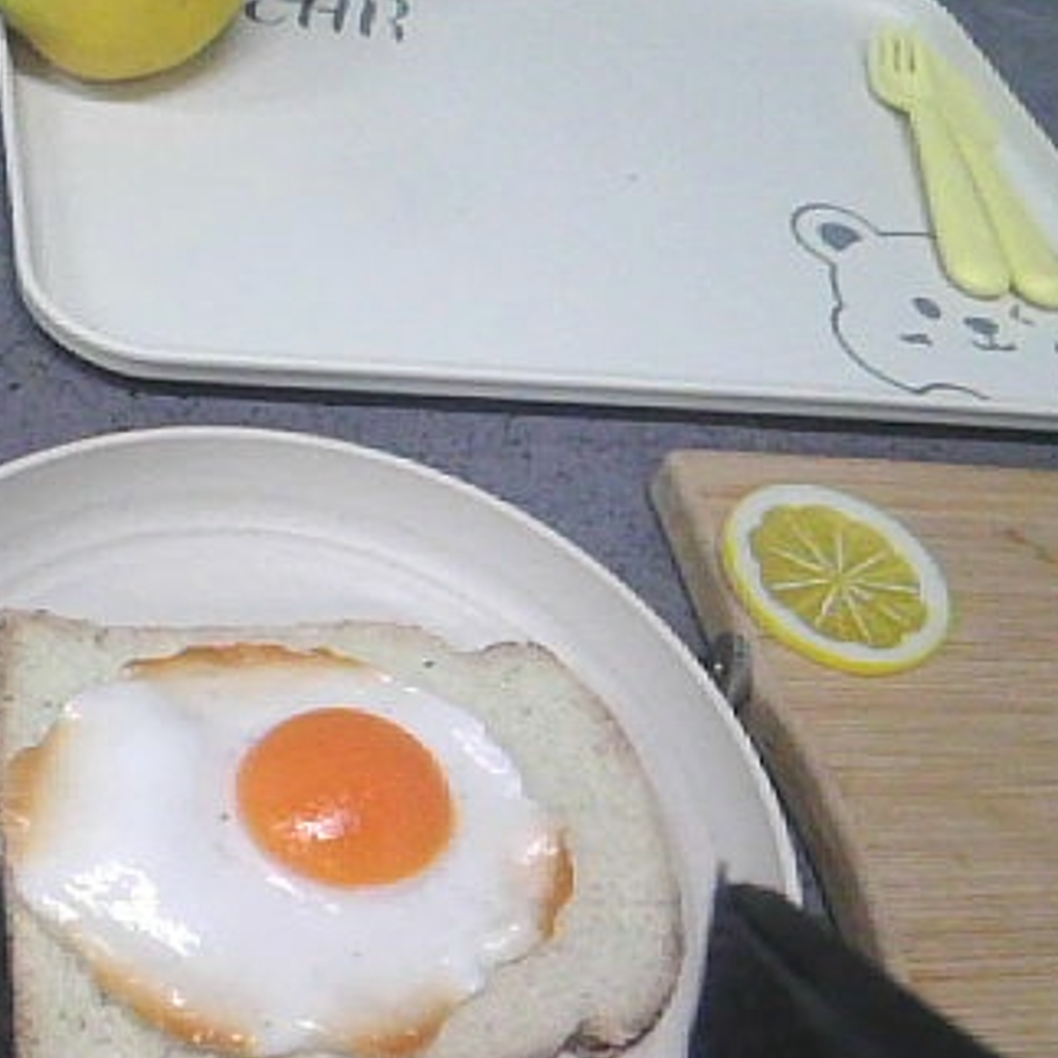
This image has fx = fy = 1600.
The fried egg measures 9.0 cm across.
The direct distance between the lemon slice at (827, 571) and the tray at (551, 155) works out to 19.6 cm.
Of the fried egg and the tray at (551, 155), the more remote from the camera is the tray.
